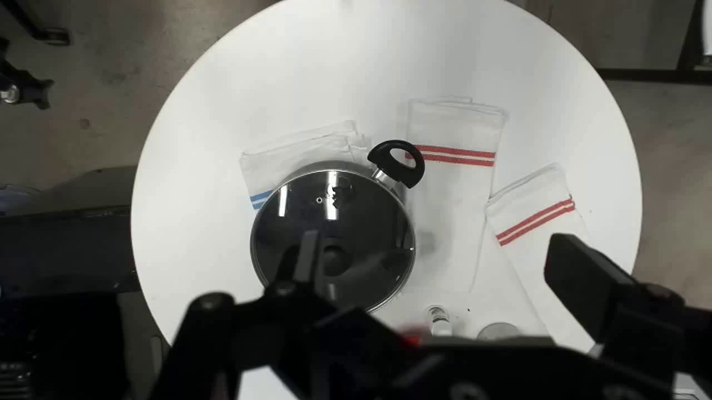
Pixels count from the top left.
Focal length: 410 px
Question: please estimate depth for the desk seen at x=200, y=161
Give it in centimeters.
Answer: 68.9 cm

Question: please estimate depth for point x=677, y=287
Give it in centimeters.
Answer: 164.5 cm

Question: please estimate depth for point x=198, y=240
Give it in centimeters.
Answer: 73.2 cm

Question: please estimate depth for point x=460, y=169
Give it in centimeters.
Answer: 69.2 cm

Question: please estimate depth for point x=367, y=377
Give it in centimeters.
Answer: 8.2 cm

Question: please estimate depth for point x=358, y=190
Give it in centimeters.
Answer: 59.9 cm

